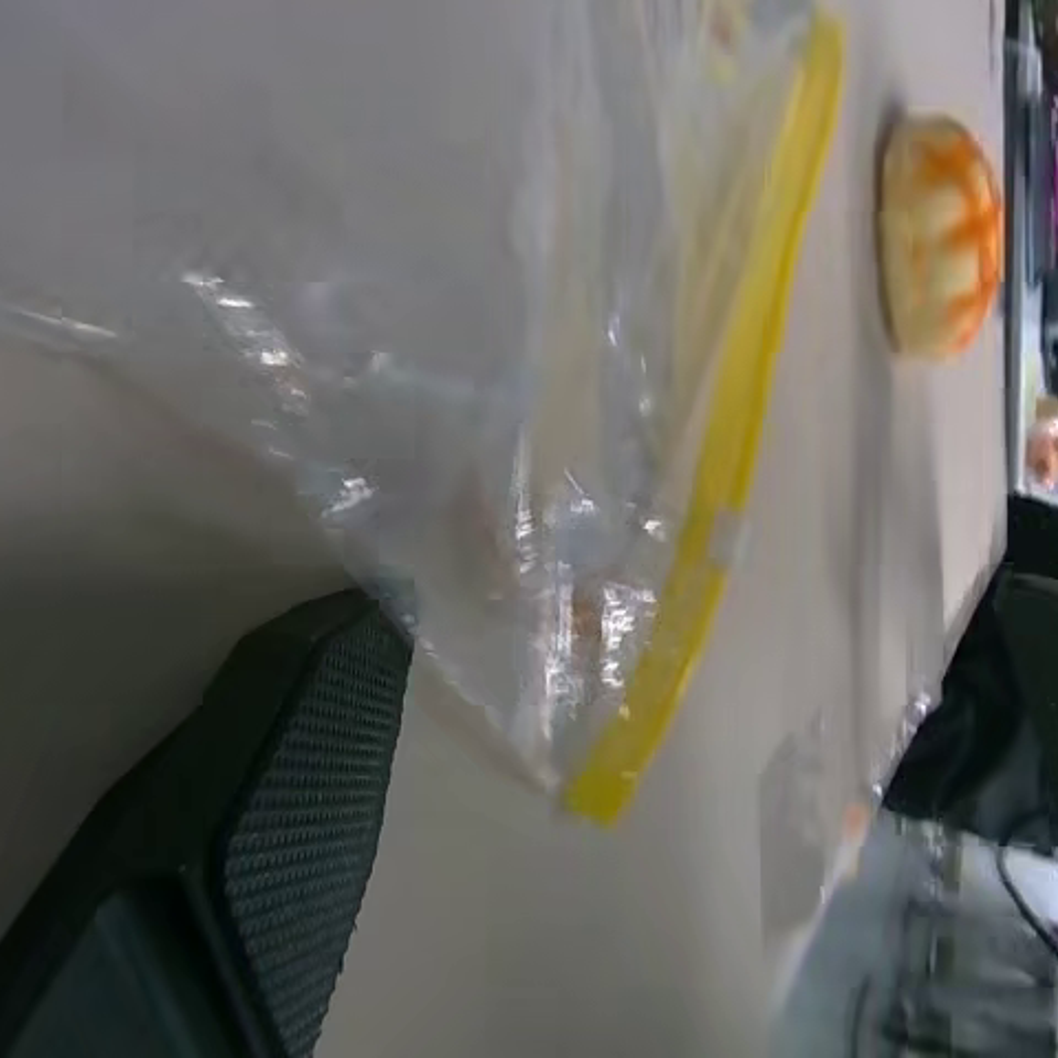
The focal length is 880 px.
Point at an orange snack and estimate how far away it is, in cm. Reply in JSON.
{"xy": [942, 199], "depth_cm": 31.2}
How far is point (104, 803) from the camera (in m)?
0.060
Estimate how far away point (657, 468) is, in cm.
15.1
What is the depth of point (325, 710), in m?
0.073
